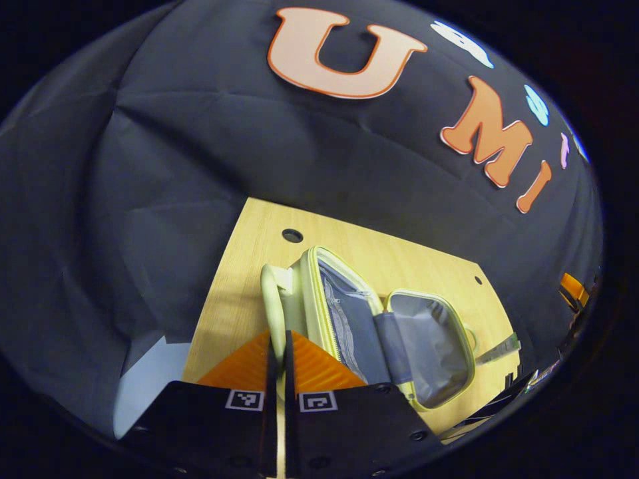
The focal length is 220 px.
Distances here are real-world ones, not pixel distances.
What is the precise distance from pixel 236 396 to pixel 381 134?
1.893ft

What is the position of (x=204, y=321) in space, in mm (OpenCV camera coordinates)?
(-203, 171, 316)

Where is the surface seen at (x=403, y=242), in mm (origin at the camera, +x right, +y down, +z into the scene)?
(311, 11, 747)

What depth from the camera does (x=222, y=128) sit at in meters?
0.43

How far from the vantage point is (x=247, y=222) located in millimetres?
538

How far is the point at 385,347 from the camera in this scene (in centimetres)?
30.7

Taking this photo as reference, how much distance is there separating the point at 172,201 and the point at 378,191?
61.4cm

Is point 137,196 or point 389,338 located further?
point 137,196

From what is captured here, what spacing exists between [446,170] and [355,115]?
1.068 ft

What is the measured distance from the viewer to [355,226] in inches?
27.68

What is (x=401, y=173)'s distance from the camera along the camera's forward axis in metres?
0.55

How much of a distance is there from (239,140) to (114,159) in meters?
0.37

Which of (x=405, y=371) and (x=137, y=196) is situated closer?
(x=405, y=371)

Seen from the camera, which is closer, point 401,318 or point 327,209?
point 401,318

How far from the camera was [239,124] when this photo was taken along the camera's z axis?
43.1 centimetres

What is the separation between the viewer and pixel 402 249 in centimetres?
70.2

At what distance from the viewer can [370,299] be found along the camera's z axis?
14.28 inches

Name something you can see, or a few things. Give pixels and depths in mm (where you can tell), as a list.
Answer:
- tube (498, 348)
- wooden table (237, 299)
- pale green suitcase (377, 326): 334 mm
